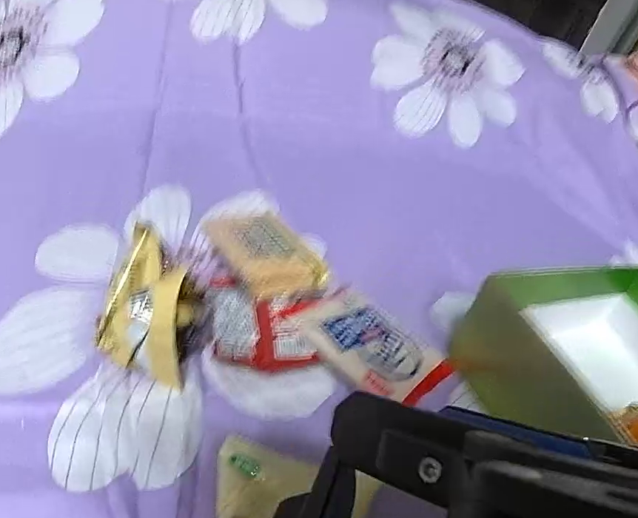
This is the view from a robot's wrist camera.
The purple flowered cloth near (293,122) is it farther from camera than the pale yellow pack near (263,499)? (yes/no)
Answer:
Yes
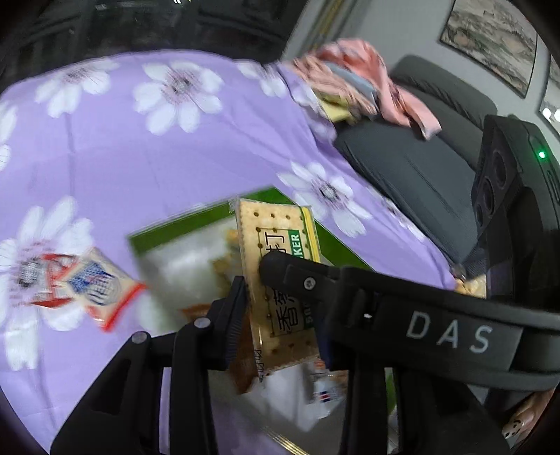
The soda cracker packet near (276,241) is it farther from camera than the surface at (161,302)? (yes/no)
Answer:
No
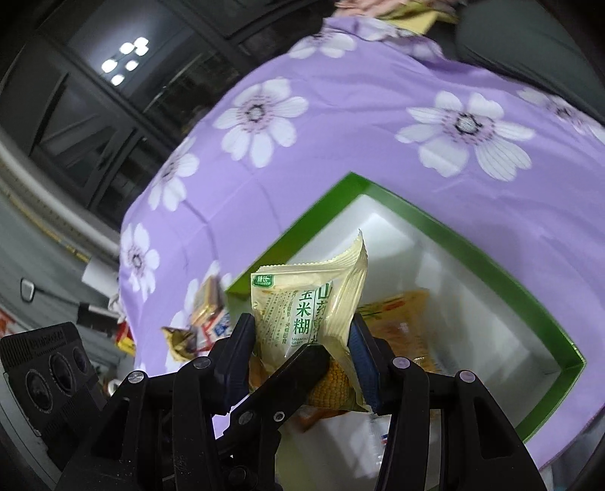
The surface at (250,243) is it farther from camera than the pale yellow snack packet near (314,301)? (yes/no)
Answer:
Yes
